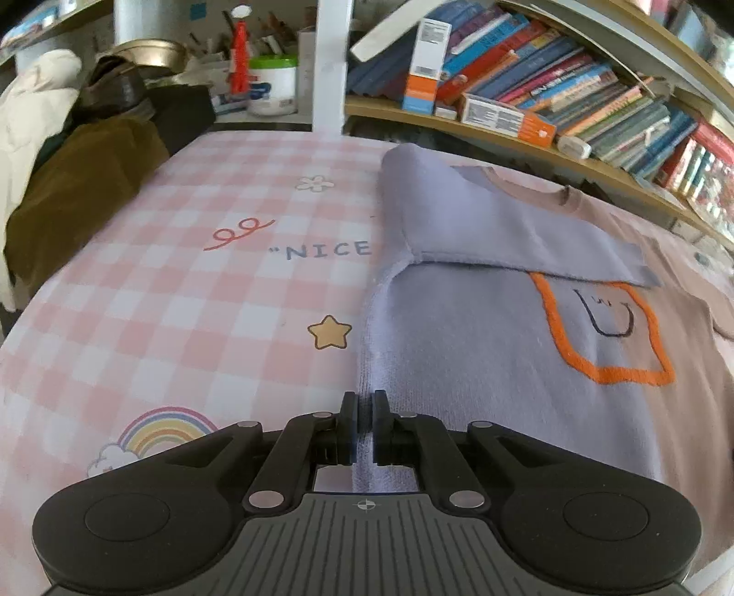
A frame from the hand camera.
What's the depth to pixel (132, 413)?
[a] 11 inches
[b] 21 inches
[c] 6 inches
[c]

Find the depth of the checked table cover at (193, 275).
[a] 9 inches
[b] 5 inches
[a]

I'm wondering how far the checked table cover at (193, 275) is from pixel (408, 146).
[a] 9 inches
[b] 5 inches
[a]

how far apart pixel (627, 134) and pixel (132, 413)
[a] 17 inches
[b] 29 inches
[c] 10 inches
[b]

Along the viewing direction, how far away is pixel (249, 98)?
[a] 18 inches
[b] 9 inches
[a]

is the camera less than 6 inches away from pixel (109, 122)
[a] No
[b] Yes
[a]

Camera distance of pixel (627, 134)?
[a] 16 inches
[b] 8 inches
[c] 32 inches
[a]

